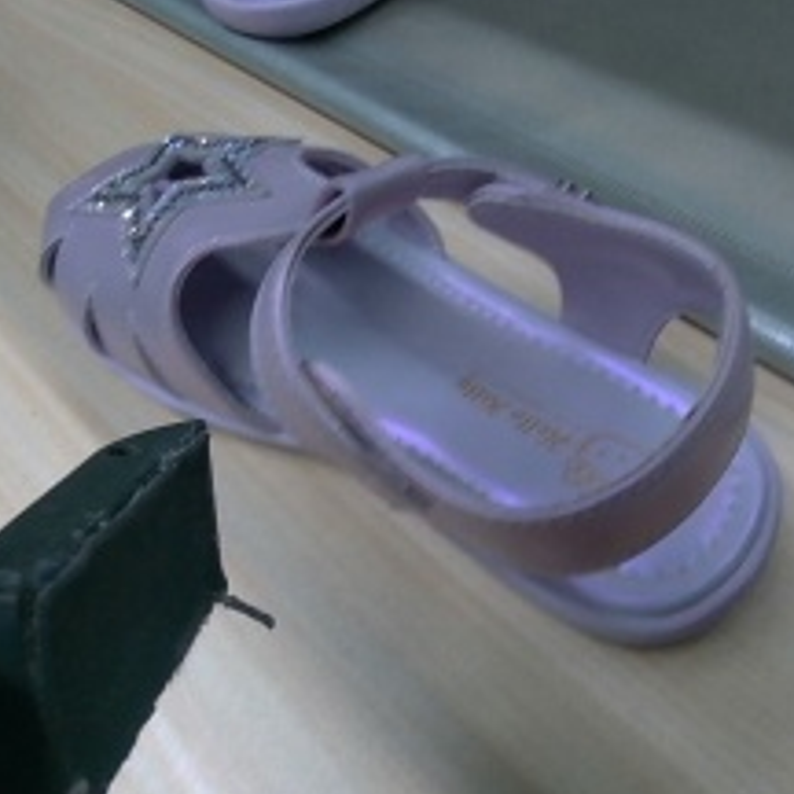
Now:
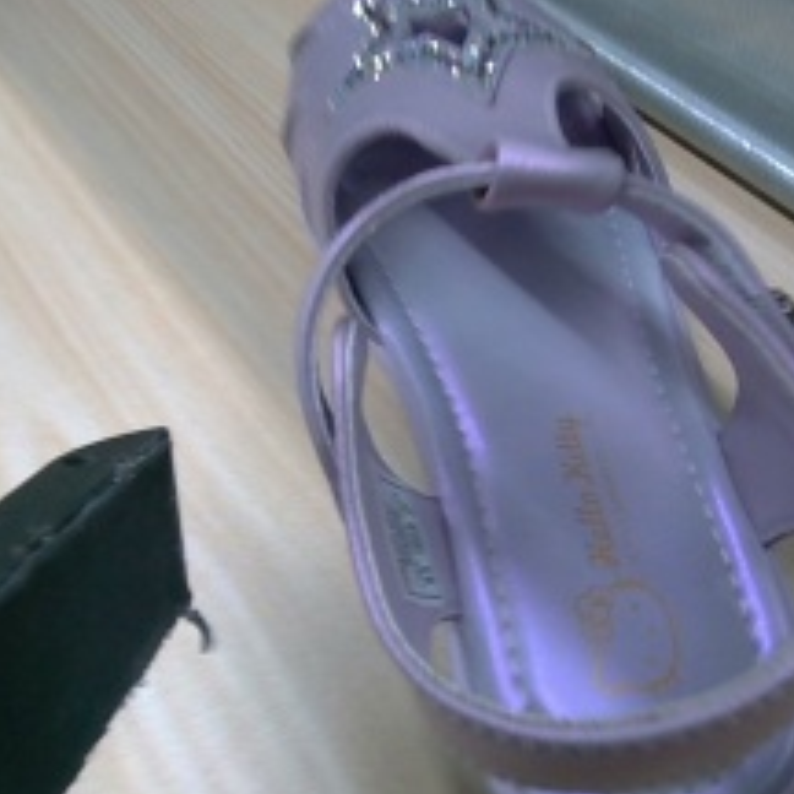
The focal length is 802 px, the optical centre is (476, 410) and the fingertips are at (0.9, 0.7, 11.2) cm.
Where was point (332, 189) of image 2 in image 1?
[179, 325]
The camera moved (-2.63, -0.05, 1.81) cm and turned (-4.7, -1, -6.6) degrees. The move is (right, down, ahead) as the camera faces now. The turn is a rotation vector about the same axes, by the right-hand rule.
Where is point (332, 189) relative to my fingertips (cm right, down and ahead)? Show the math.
Same point in image 1: (179, 325)
Lens distortion: small
Corrected for the turn = (179, 325) rotated by (4.7, 1, 6.6) degrees = (206, 225)
Disparity in x = 206 - 332 = -126 px
Pixels from centre = 206 - 476 = -270 px
Depth = (focal length × move right - pixels from centre × move ahead) / disparity = (802 × (-2.63) - (-270) × 1.81) / (-126) = (-2109.26 - (-488.7)) / (-126) = -1620.56 / (-126) = 12.9 cm
Right of the camera = (x - centre x) × depth / focal length = (332 - 476) × 12.9 / 802 = -2.3 cm
Down from the camera = (y - centre y) × depth / focal length = (189 - 410) × 12.9 / 802 = -3.6 cm
Offset = (right, down, depth) - fingertips = (-2.3, -3.6, 12.9) - (0.9, 0.7, 11.2) = (-3.2, -4.3, 1.7) cm
Would closing now pinch that exact spot? no
